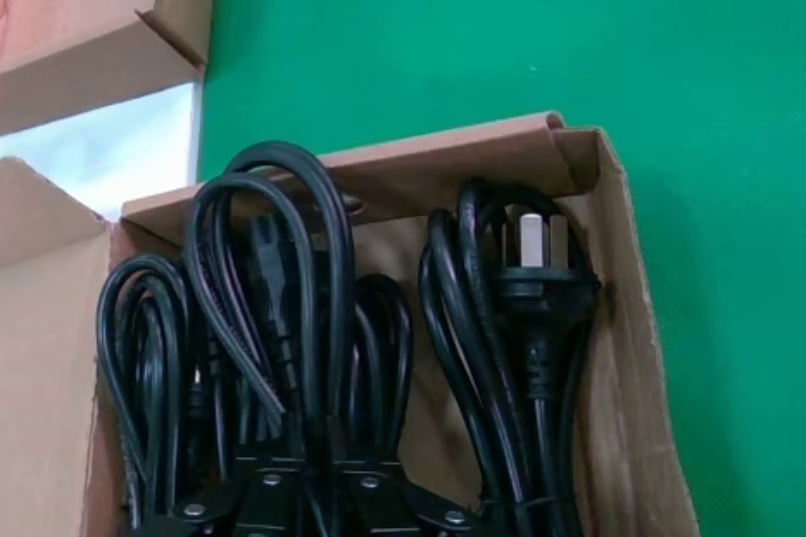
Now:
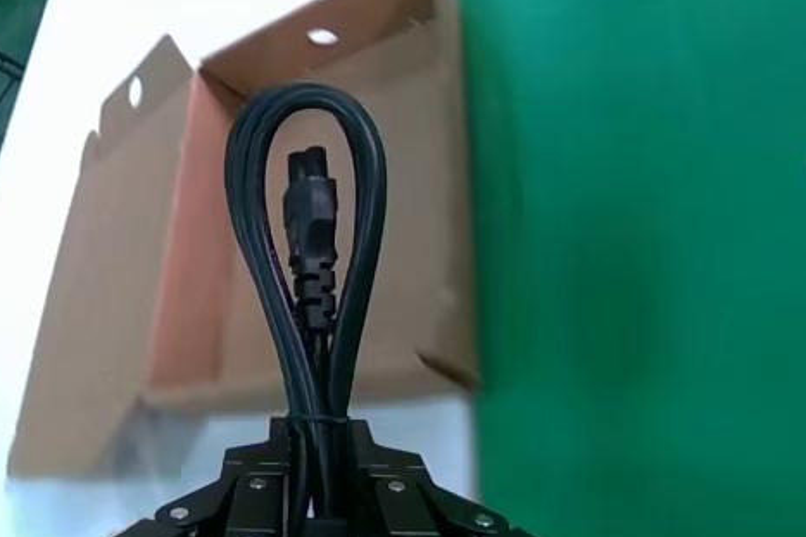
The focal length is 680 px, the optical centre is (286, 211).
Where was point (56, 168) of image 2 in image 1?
out of view
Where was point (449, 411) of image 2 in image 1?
[182, 95]
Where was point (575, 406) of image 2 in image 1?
[282, 75]
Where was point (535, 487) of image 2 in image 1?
[244, 144]
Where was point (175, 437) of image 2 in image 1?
out of view
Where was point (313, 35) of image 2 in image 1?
out of view
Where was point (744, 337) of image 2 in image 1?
out of view
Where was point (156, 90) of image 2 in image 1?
out of view
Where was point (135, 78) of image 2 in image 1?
out of view
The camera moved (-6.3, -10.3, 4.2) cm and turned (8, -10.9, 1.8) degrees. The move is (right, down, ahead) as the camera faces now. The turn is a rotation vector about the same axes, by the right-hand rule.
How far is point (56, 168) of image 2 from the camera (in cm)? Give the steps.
In image 1: out of view, so can't triangulate
Depth ≈ 69.8 cm
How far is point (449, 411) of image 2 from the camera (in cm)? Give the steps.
In image 1: (182, 95)
Lens distortion: small
With the camera's turn undone = (182, 95) rotated by (-8, 10.9, -1.8) degrees = (311, 193)
Parallax in y = 193 - 411 = -218 px
Pixels from centre = 193 - 211 = -18 px
Depth = (focal length · move down - pixels from centre · move ahead) / parallax = (680 · (-10.3) - (-18) · 4.2) / (-218) = (-7004 - (-75.6)) / (-218) = -6928.4 / (-218) = 31.8 cm
